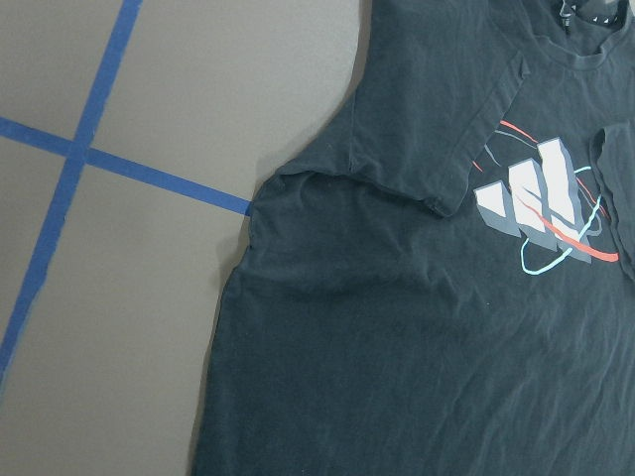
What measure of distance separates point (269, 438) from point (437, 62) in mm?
322

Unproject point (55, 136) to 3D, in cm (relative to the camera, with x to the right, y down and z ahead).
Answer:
(-14.6, -5.8, 25.6)

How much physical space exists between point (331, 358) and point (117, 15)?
10.09 inches

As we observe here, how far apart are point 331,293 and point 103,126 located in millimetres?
178

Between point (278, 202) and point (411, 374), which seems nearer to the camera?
point (278, 202)

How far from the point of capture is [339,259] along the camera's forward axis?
32.7 cm

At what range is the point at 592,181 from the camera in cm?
47.3

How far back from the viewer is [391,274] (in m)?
0.340

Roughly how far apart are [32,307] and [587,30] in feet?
1.883

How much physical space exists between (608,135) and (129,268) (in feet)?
1.602

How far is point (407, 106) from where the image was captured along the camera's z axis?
370mm

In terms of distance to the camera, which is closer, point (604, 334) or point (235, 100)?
point (235, 100)

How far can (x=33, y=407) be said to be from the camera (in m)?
0.239

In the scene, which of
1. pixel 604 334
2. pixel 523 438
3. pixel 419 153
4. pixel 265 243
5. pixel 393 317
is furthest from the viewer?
pixel 604 334

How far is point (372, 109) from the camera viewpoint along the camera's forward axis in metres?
0.352

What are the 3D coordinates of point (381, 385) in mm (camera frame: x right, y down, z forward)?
(45, 104, 331)

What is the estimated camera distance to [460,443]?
35.8cm

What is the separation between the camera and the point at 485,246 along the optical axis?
388 mm

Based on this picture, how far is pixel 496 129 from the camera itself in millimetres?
416

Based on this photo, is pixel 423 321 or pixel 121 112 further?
pixel 423 321

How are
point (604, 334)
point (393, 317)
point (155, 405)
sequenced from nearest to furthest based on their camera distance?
point (155, 405), point (393, 317), point (604, 334)

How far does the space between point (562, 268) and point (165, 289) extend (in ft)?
1.164

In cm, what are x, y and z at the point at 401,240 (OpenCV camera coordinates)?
(6.3, 0.0, 34.8)
